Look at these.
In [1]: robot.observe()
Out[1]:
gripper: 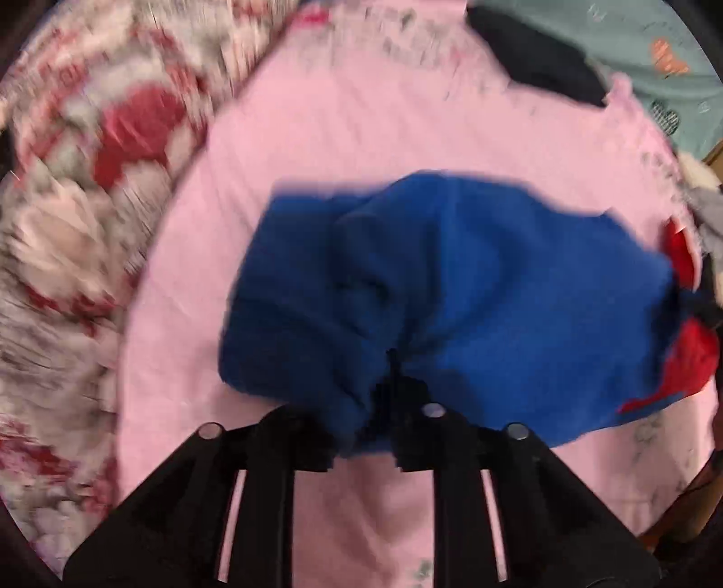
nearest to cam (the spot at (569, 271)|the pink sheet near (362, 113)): the spot at (569, 271)
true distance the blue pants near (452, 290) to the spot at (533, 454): 8.6 centimetres
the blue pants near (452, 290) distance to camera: 12.9 centimetres
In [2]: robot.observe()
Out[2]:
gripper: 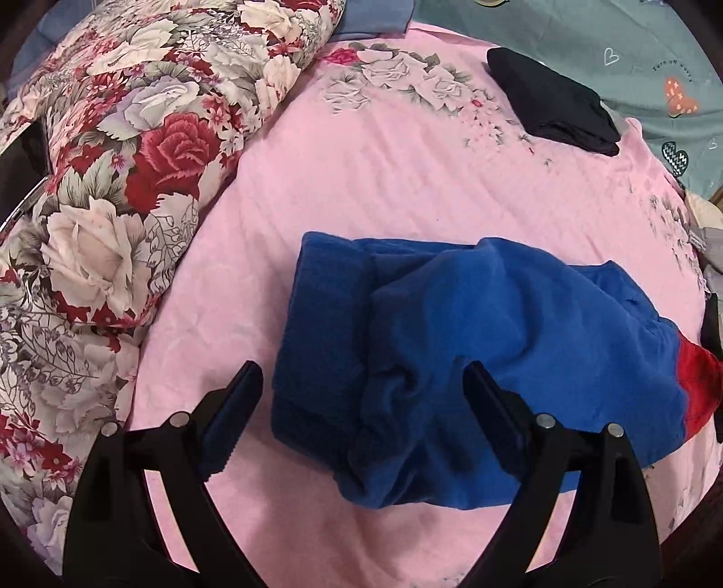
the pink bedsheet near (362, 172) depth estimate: 21.5 centimetres
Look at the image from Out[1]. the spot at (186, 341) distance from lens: 13.1 centimetres
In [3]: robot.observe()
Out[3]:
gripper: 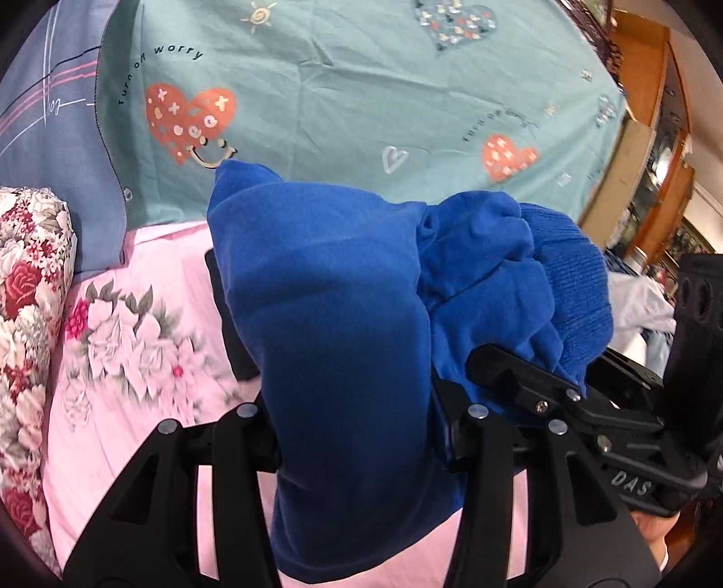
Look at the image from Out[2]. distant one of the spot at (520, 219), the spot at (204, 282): the spot at (520, 219)
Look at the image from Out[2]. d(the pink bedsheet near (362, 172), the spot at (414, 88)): 17.0 centimetres
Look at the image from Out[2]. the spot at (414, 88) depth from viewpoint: 27.1 centimetres
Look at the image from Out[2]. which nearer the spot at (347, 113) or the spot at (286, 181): the spot at (286, 181)
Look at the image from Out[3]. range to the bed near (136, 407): 21.5 centimetres
